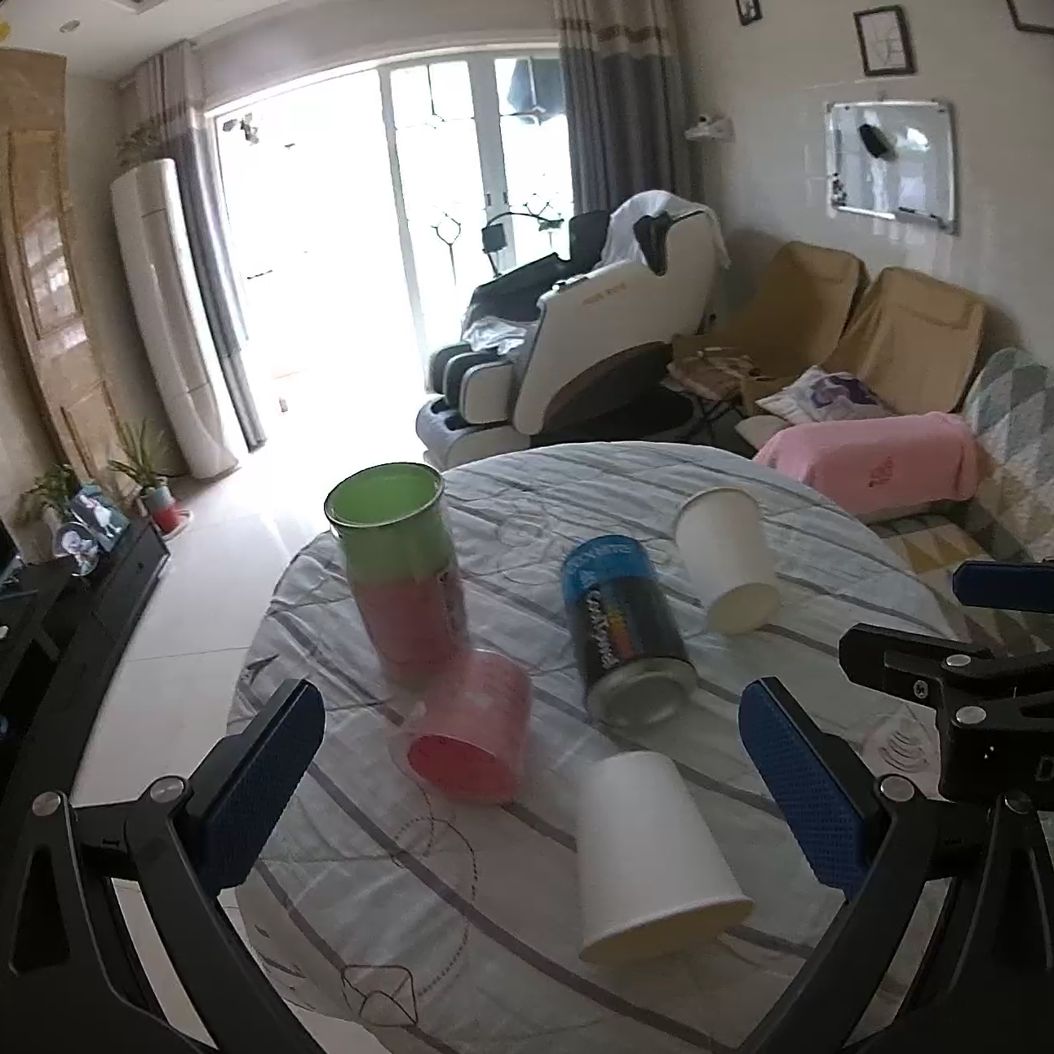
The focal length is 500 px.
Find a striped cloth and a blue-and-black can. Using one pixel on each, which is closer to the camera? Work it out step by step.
Striped cloth: at (457, 922), depth ≈ 18.8 cm
Blue-and-black can: at (625, 632), depth ≈ 26.1 cm
Depths: 18.8 < 26.1
Closer to the camera: striped cloth
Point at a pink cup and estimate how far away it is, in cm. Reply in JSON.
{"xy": [471, 734], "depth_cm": 21.8}
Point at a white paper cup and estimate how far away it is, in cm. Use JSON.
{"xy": [649, 856], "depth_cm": 15.9}
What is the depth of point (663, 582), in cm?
37.1
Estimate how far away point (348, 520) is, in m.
0.268
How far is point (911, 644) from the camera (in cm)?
10.4
